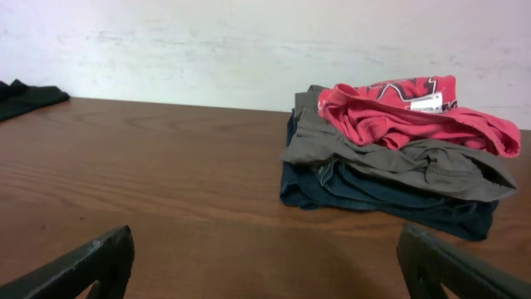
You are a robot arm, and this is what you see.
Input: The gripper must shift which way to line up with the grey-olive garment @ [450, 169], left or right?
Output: right
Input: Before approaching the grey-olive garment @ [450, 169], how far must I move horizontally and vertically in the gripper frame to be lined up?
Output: right 7.9 inches, down 2.7 inches
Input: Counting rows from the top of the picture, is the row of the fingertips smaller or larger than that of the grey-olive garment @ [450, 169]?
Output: larger
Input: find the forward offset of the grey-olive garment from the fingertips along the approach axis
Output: 7.1 inches
